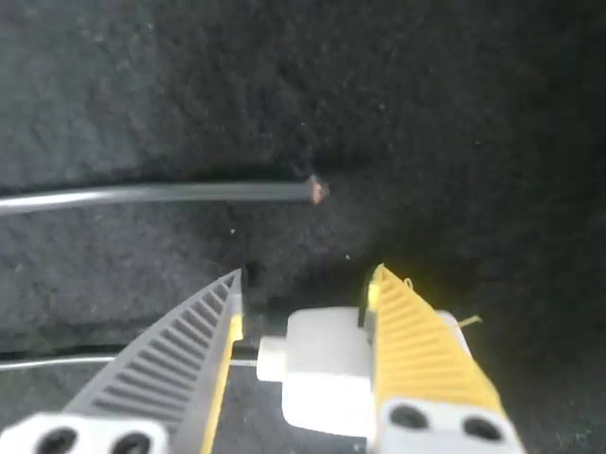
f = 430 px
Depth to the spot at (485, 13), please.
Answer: ~0.097 meters.
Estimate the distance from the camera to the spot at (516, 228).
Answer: ~0.121 meters.
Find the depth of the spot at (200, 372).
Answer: ~0.089 meters.
